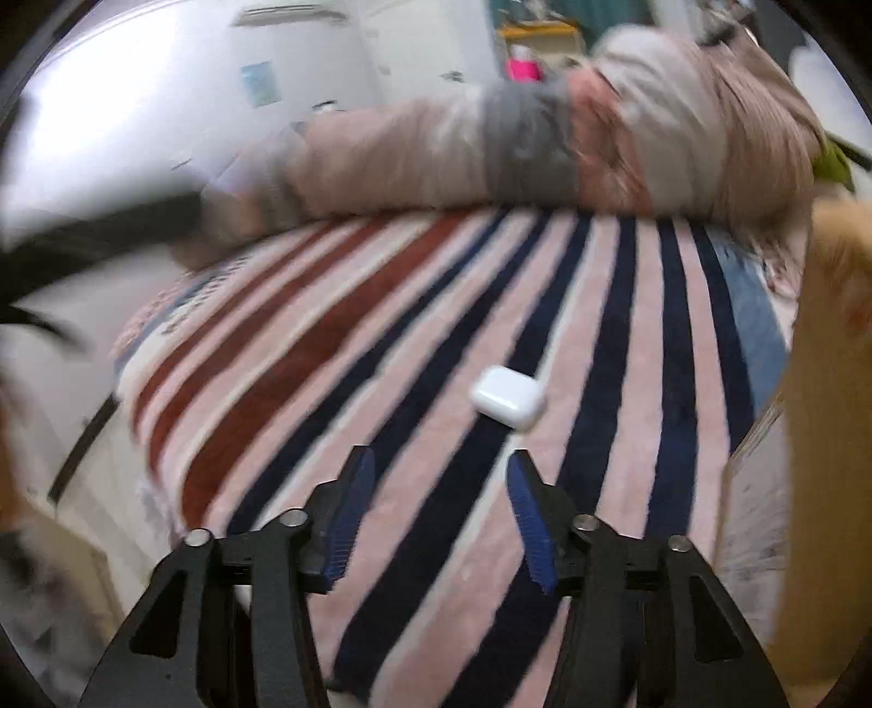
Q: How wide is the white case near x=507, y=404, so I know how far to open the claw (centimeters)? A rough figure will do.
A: roughly 6 cm
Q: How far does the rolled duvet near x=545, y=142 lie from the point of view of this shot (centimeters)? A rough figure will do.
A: Estimated at 41 cm.
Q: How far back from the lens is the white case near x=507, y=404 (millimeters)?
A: Estimated at 237 mm.
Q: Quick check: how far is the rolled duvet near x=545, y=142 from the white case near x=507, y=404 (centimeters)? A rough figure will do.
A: Straight line: 43 cm.
